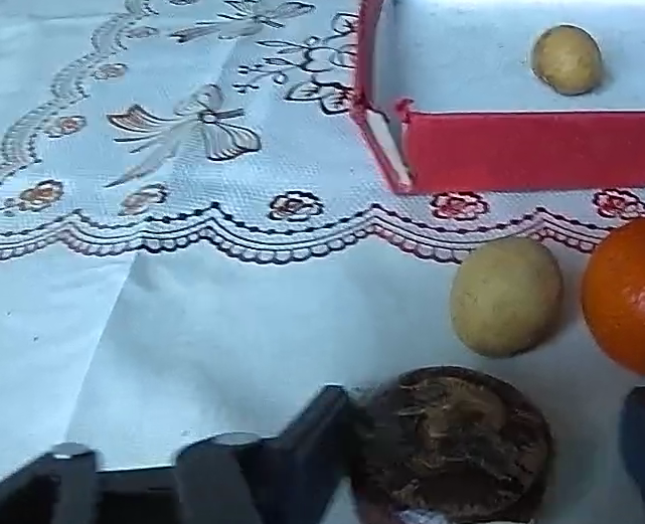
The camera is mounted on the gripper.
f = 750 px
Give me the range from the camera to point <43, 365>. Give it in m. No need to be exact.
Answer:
about 0.19 metres
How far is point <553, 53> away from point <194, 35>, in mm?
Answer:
about 187 millimetres
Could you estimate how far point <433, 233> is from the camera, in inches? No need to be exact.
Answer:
about 9 inches
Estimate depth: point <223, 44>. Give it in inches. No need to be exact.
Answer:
about 14 inches
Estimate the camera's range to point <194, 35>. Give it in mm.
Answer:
about 373 millimetres
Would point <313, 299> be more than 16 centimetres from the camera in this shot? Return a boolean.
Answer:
true
